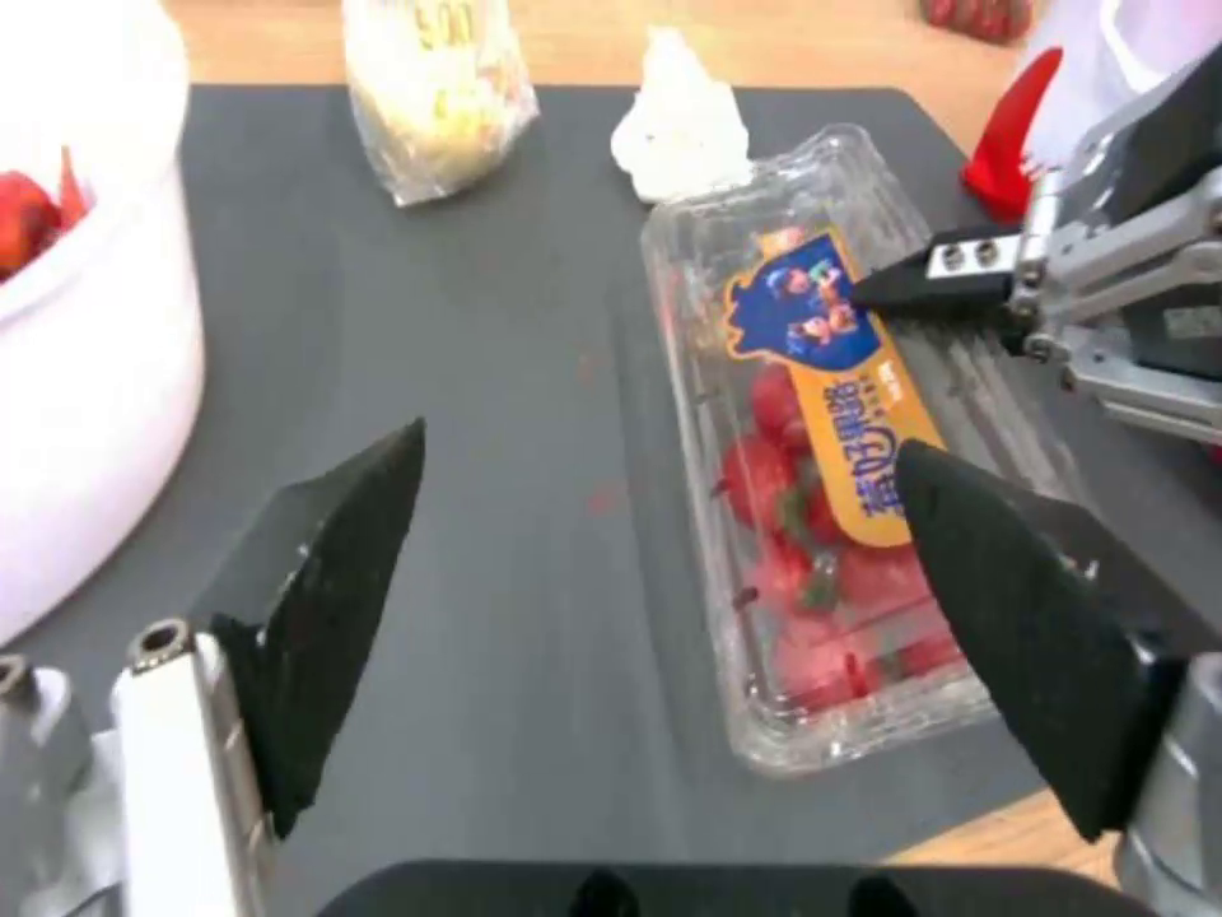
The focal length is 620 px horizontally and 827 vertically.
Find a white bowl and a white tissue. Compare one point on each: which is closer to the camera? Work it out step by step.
White bowl: pixel (99, 320), depth ≈ 17.1 cm
White tissue: pixel (681, 138), depth ≈ 35.6 cm
Compare the depths: 17.1 < 35.6
Answer: white bowl
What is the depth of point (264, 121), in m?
0.373
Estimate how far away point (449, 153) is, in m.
0.313
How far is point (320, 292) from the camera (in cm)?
29.8
